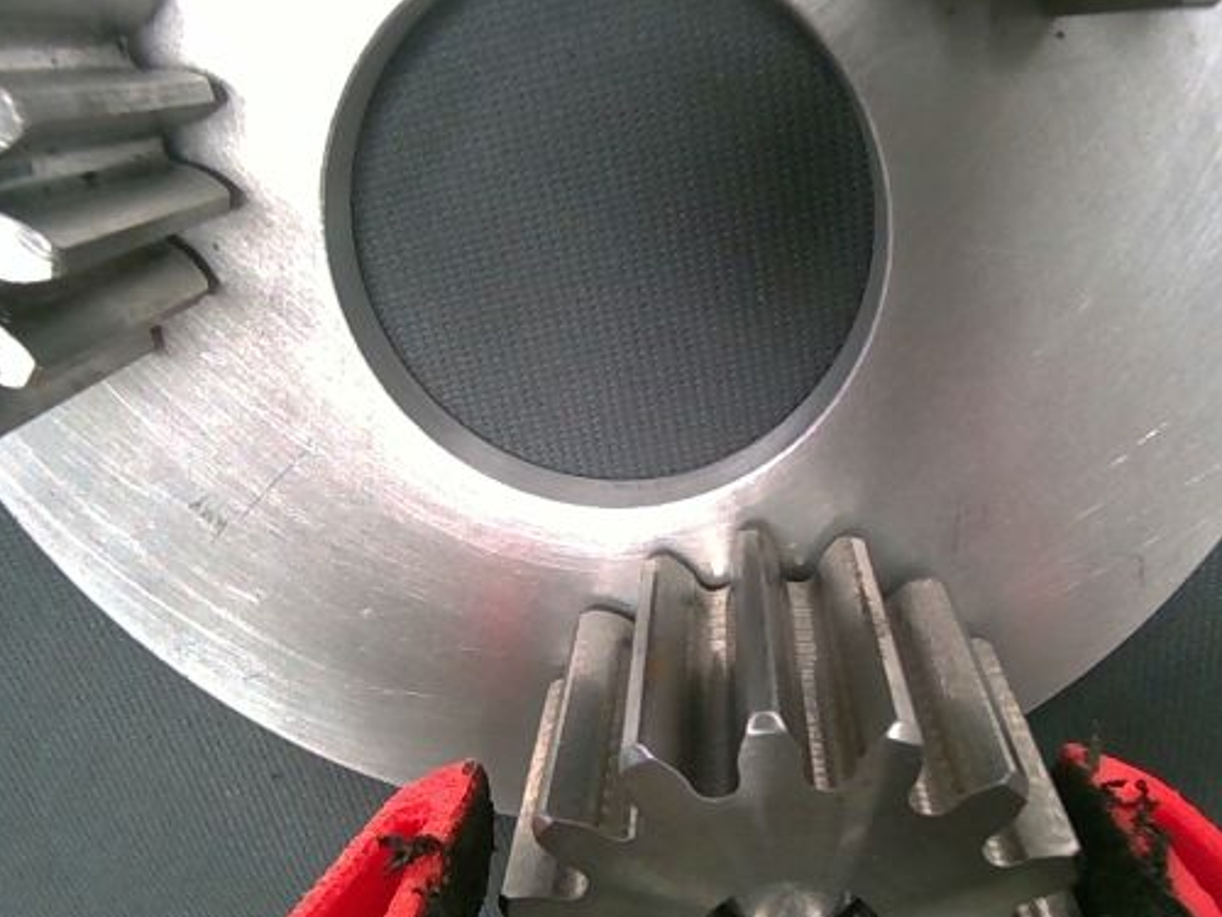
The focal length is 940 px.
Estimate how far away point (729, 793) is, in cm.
7.3
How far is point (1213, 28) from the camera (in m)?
0.077
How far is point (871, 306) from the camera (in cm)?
9.1
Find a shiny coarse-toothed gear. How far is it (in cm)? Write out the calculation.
Pixel: (793, 849)
Opposite edges: (521, 820), (1066, 820)
Apparent size = 1066 - 521 = 545 px
True size ≈ 4.5 cm
Depth = focal length × true size / apparent size = 940 × 4.5 / 545 = 7.8 cm
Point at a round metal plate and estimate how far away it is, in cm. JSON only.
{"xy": [1130, 206], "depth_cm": 8.3}
